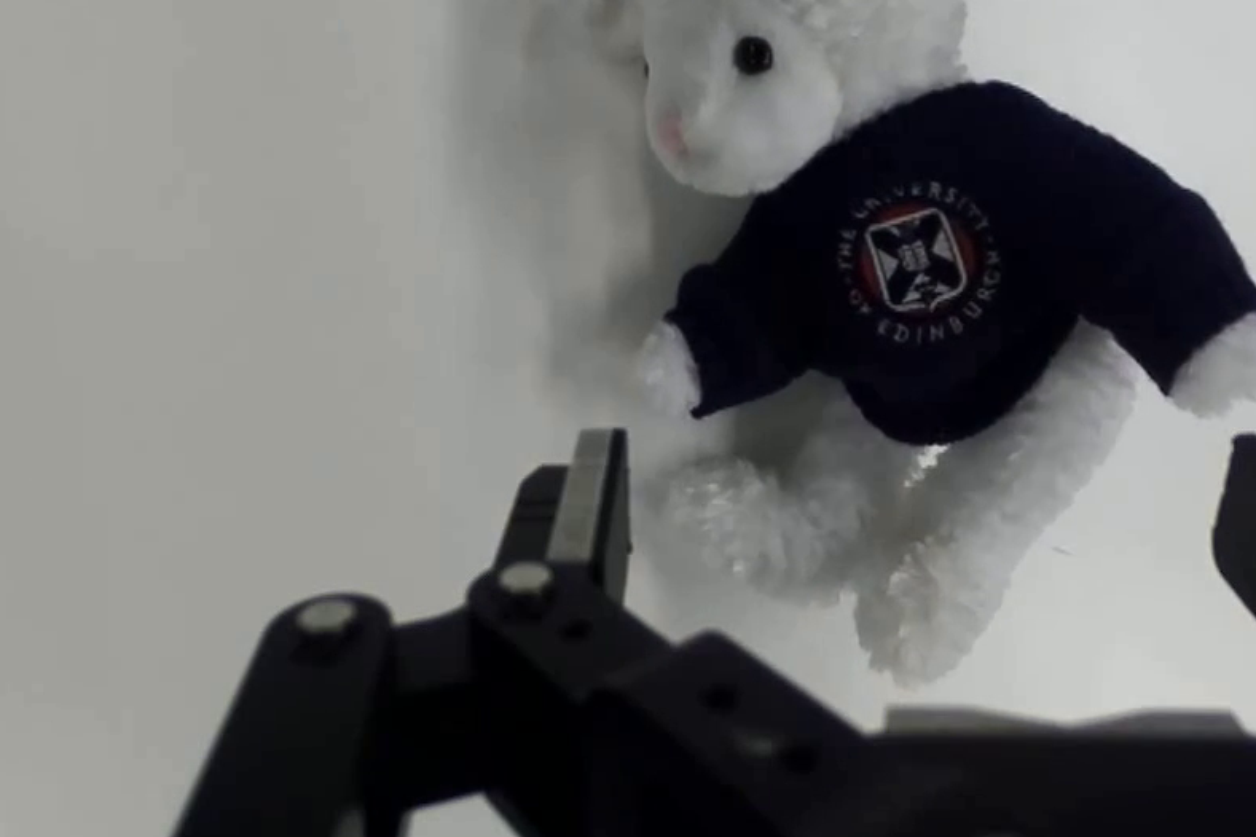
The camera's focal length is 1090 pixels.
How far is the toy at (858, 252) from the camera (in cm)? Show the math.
Real size ≈ 17.1 cm
Opposite edges: (653, 399), (1056, 111)
Apparent size = √((1056 - 653)² + (399 - 111)²) = 495 px
Distance = focal length × real size / apparent size = 1090 × 17.1 / 495 = 37.7 cm
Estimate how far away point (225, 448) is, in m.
0.41
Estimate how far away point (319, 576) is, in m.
0.43
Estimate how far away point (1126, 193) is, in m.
0.34
